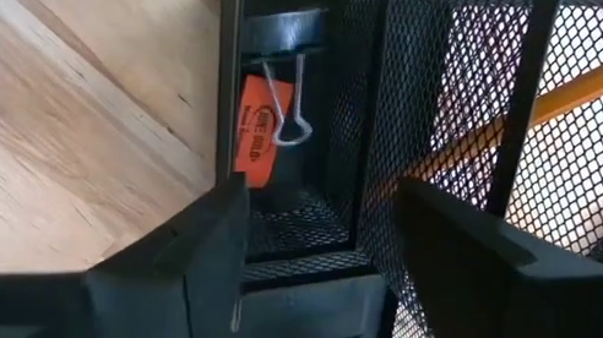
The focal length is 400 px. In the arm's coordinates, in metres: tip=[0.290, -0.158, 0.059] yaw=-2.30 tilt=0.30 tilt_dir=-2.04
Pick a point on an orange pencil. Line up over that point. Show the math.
Orange pencil: at (587, 94)
Going straight down, the gripper lands at: (270, 121)
Error right in the image ≈ 0.071 m
Error up in the image ≈ 0.024 m
Image right, in the arm's axes = (cos(yaw), sin(yaw)) = (cos(-2.30), sin(-2.30)) = (-0.666, -0.746)
Image up, in the arm's axes = (-sin(yaw), cos(yaw)) = (0.746, -0.666)
Move = error right × image right + error up × image up = 0.071 × (-0.666, -0.746) + 0.024 × (0.746, -0.666) = (-0.029, -0.069) m
New position = tip + move = (0.290, -0.158) + (-0.029, -0.069) = (0.261, -0.227) m
Distance to move = √((-0.029)² + (-0.069)²) = 0.075 m
Lined up already (within 0.02 m)? 0.075 ≥ 0.02, so no
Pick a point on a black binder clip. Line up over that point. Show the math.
Black binder clip: at (283, 32)
Going straight down, the gripper lands at: (270, 121)
Error right in the image ≈ 0.006 m
Error up in the image ≈ 0.037 m
Image right, in the arm's axes = (cos(yaw), sin(yaw)) = (cos(-2.30), sin(-2.30)) = (-0.666, -0.746)
Image up, in the arm's axes = (-sin(yaw), cos(yaw)) = (0.746, -0.666)
Move = error right × image right + error up × image up = 0.006 × (-0.666, -0.746) + 0.037 × (0.746, -0.666) = (0.024, -0.029) m
New position = tip + move = (0.290, -0.158) + (0.024, -0.029) = (0.314, -0.187) m
Distance to move = √(0.024² + (-0.029)²) = 0.038 m
Lined up already (within 0.02 m)? 0.038 ≥ 0.02, so no
